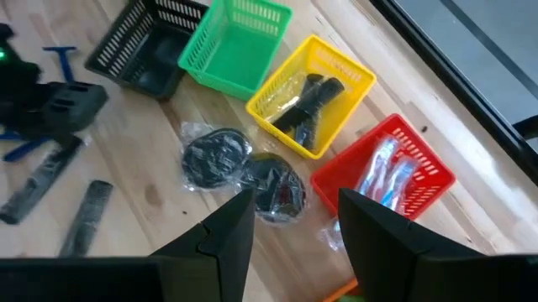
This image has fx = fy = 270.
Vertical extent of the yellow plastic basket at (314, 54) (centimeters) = 5.0
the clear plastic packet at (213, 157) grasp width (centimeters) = 8.9
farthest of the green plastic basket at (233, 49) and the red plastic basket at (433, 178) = green plastic basket
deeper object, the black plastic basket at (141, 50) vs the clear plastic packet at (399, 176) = black plastic basket
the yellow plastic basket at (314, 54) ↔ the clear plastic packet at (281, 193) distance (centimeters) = 20.8
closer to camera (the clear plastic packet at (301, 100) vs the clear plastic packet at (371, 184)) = clear plastic packet at (371, 184)
